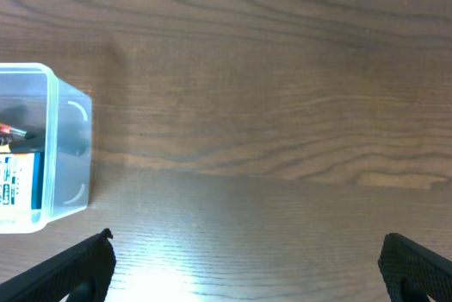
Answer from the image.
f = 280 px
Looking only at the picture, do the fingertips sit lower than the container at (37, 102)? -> Yes.
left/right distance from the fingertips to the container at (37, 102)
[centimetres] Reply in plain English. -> To line the gripper up with the container at (37, 102), it needs to move 30.2 cm left.
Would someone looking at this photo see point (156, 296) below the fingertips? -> Yes.
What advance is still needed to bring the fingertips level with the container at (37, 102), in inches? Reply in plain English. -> Only counting the approach direction, the container at (37, 102) is forward of the fingertip plane by 12.6 in.
